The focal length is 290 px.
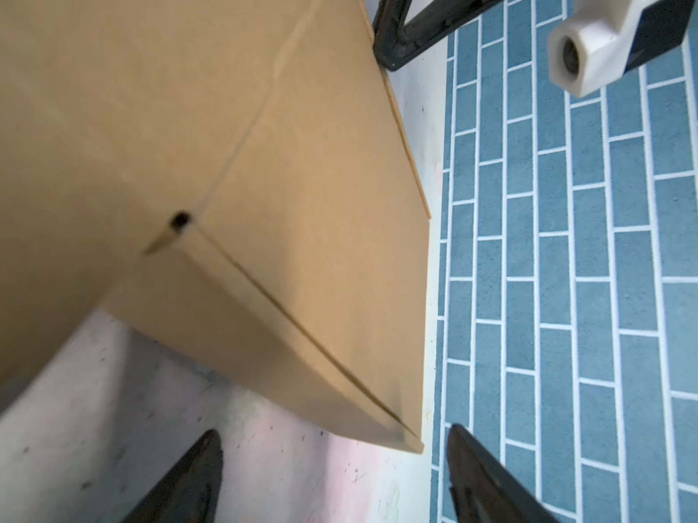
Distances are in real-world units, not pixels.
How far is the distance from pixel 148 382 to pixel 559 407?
49.2cm

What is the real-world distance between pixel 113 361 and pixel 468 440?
112 mm

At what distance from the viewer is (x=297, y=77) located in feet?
0.272

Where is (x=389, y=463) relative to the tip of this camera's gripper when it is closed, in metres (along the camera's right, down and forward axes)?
(0.047, 0.136, 0.200)

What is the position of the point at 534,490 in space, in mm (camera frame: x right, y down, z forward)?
(249, 289, 402)

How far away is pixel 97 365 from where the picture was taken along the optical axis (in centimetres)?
8.6

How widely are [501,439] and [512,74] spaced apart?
554mm

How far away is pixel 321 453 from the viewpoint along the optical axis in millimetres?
190

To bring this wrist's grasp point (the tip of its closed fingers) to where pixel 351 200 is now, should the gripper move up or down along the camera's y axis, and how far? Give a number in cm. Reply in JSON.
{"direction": "up", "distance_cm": 7.5}

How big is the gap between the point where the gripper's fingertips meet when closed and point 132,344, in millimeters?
72

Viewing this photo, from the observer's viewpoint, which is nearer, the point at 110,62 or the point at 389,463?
the point at 110,62

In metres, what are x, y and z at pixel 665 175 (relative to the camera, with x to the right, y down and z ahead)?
(0.406, -0.104, 0.413)

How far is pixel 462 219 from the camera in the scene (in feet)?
1.722

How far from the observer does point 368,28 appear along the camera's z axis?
142mm

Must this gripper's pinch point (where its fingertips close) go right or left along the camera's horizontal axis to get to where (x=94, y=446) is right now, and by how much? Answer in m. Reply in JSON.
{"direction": "left", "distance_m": 0.071}

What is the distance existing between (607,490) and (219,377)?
49.4 cm

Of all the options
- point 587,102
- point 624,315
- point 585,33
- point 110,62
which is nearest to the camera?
point 110,62

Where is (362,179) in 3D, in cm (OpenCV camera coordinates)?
(0.5, -3.1, 12.3)

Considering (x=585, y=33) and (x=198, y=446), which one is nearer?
(x=198, y=446)

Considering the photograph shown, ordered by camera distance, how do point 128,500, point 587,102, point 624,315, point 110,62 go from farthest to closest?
point 587,102, point 624,315, point 128,500, point 110,62

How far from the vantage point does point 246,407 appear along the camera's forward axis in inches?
5.36

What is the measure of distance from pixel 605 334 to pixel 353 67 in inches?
18.25

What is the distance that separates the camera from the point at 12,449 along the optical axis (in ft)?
0.226

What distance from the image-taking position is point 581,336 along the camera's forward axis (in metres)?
0.415

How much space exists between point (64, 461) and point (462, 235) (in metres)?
0.528

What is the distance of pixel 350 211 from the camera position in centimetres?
10.9
